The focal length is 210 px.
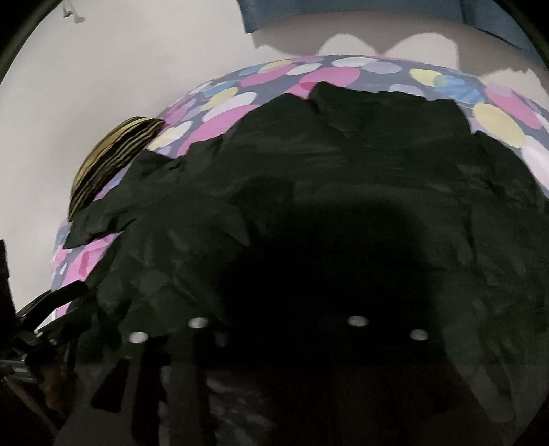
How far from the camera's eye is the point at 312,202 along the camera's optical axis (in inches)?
6.10

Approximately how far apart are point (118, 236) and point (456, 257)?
0.333m

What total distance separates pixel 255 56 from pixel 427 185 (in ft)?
2.617

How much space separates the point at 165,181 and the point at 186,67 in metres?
0.928

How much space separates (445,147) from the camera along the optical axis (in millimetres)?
137

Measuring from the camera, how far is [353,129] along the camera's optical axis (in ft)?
0.613

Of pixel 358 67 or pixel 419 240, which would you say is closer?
pixel 419 240

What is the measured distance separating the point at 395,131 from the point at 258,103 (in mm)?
262

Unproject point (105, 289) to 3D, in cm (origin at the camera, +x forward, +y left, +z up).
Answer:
(15.4, 17.2, -5.8)

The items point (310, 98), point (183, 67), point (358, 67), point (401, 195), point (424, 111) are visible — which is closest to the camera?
point (401, 195)

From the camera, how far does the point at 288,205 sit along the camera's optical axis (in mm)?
159

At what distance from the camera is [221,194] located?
18.5cm

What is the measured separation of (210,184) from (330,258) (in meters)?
0.139

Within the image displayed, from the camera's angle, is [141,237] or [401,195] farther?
[141,237]

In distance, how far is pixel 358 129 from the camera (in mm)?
186

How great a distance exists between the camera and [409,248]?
0.114 m

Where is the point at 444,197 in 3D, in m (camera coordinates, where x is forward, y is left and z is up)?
(0.122, -0.126, 0.026)

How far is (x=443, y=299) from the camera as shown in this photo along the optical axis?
0.293 ft

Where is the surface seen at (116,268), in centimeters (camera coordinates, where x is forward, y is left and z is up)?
(17.0, 16.6, -3.8)

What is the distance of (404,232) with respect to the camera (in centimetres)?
12.1

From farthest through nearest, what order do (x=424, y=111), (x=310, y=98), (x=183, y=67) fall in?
(x=183, y=67), (x=310, y=98), (x=424, y=111)

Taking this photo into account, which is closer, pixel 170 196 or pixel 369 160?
pixel 369 160

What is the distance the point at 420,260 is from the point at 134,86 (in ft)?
3.961
